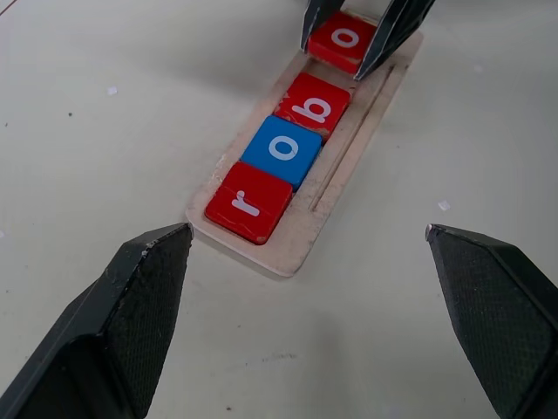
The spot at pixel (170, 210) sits 16.2 cm from the camera.
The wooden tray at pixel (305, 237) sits 15.5 cm from the camera.
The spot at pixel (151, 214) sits 16.1 cm from the camera.
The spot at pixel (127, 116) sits 18.2 cm from the camera.
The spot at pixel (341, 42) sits 18.0 cm from the camera.
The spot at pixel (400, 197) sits 16.3 cm from the camera.
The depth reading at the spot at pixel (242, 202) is 15.5 cm.
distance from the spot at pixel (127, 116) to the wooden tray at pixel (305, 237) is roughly 11.5 cm
